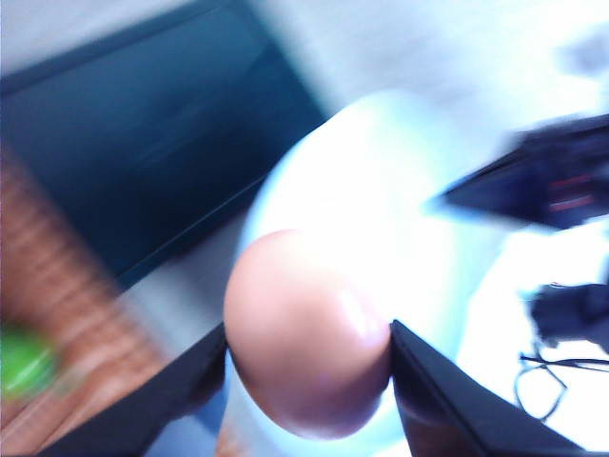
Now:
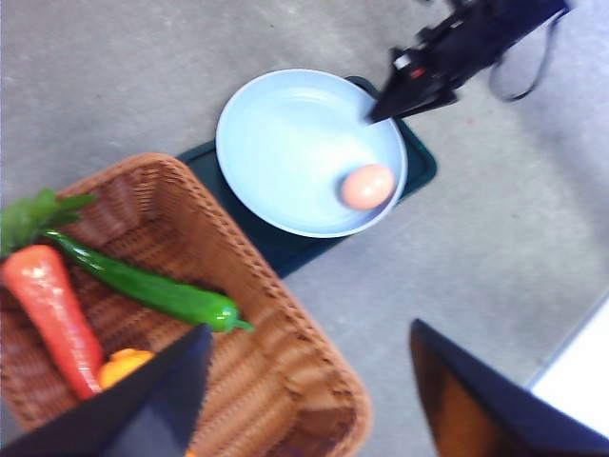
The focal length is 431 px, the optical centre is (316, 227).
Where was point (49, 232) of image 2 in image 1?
out of view
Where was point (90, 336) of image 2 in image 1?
out of view
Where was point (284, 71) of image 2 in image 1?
out of view
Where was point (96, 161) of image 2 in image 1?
out of view
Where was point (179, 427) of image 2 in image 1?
on the gripper
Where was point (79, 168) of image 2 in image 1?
out of view
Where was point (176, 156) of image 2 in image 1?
out of view
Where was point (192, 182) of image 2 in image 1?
out of view
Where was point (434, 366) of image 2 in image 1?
on the gripper
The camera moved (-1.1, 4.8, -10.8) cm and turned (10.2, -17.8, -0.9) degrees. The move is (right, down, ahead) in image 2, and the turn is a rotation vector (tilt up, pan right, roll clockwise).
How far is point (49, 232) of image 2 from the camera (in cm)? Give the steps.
In image 1: out of view, so can't triangulate
Estimated depth ≈ 33.2 cm
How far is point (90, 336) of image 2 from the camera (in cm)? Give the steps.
In image 1: out of view, so can't triangulate
Estimated depth ≈ 33.4 cm
